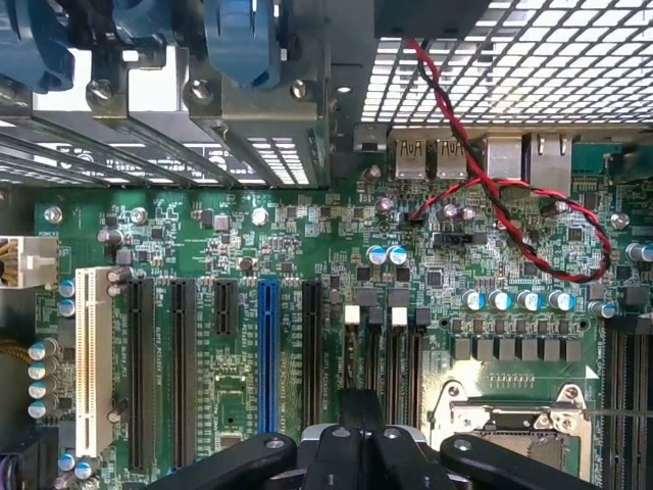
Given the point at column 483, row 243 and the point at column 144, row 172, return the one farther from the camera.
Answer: the point at column 483, row 243
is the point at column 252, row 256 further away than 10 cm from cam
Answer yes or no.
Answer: yes
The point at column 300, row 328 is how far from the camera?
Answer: 19.4 cm
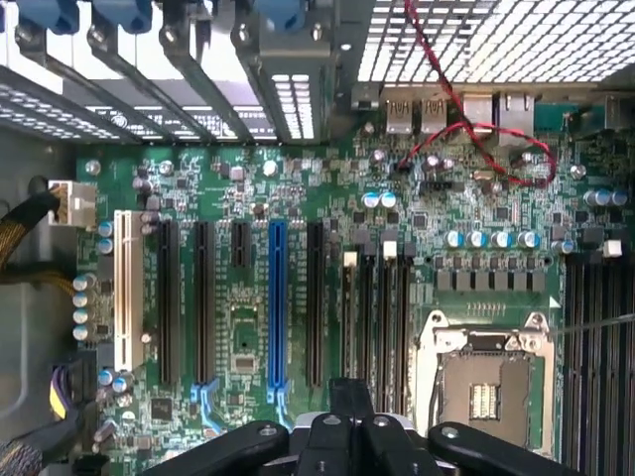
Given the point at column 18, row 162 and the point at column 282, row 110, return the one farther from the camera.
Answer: the point at column 18, row 162
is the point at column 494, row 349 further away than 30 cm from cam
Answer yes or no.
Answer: no
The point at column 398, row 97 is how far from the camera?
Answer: 19.5 cm
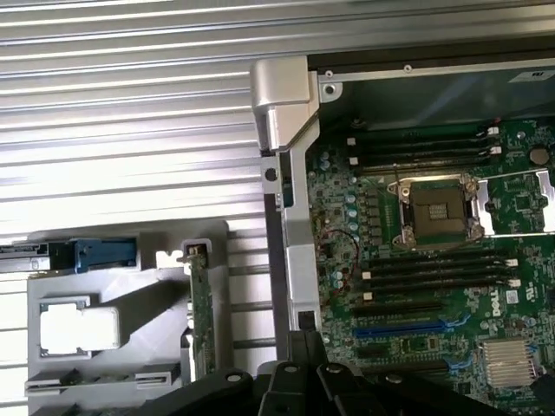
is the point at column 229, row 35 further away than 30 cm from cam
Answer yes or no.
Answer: yes
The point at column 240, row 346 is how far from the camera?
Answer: 37.1 cm
